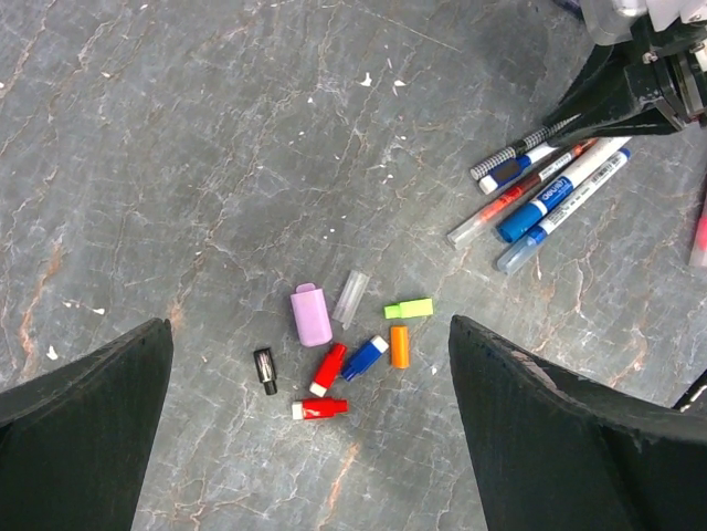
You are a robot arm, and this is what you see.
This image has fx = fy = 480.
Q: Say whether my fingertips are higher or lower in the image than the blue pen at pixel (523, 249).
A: Lower.
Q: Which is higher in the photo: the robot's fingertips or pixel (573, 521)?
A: The robot's fingertips.
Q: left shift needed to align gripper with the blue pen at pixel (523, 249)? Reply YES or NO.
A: NO.
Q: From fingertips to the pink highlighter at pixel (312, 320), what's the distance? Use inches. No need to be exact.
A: 8
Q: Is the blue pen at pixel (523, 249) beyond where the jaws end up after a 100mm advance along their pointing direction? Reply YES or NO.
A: YES.
